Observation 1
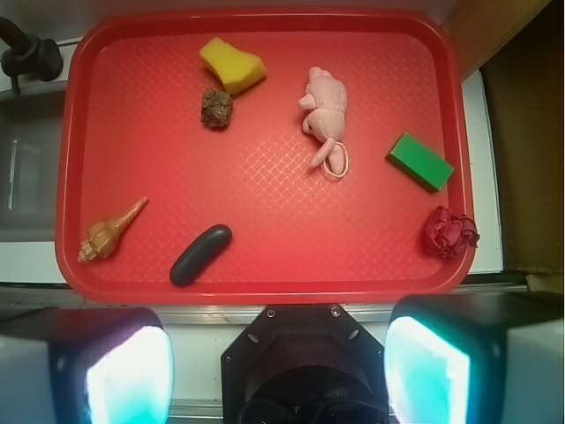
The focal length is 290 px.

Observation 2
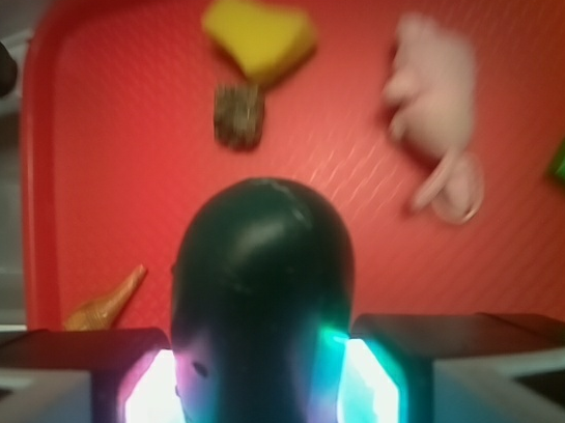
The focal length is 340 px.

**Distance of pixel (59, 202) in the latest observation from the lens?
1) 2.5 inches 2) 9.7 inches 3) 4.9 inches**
2

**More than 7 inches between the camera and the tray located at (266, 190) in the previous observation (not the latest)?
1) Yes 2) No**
1

